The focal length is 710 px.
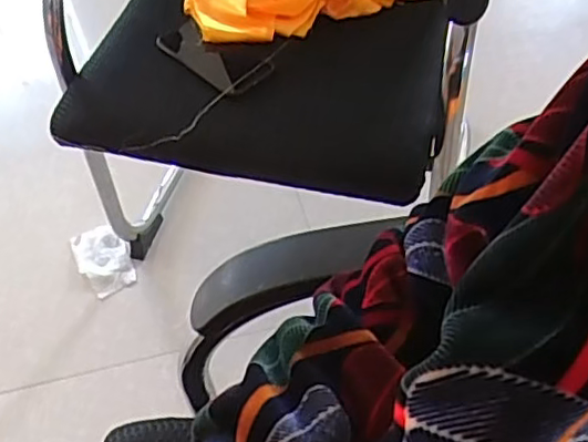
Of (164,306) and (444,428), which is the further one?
(164,306)

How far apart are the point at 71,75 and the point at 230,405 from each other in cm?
69.6

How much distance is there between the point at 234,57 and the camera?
896 mm

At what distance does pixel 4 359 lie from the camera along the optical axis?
1.119m

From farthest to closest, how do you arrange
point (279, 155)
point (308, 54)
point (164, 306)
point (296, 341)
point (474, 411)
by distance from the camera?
point (164, 306), point (308, 54), point (279, 155), point (296, 341), point (474, 411)

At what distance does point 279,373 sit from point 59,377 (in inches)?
33.77

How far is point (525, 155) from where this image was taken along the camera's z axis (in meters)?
0.288

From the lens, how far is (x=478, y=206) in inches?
12.05

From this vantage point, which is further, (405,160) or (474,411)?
(405,160)

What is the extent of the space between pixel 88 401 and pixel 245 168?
0.492m

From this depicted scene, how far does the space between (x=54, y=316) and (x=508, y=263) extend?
104.8 centimetres

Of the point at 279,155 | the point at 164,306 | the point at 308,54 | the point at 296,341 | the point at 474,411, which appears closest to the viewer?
the point at 474,411

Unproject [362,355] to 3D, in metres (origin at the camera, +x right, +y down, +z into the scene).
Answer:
(0.033, 0.065, 0.348)

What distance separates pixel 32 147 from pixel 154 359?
0.641 m

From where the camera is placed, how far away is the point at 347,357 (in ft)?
1.142

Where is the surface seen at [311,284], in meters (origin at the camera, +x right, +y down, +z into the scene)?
(0.012, 0.042, 0.469)

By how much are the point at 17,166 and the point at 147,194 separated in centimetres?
32.0

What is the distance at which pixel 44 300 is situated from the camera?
121.5 cm

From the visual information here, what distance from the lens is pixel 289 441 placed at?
1.043 feet

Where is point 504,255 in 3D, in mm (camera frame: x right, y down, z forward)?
(73, 12, 252)

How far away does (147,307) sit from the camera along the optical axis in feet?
3.872

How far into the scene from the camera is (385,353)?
348 millimetres
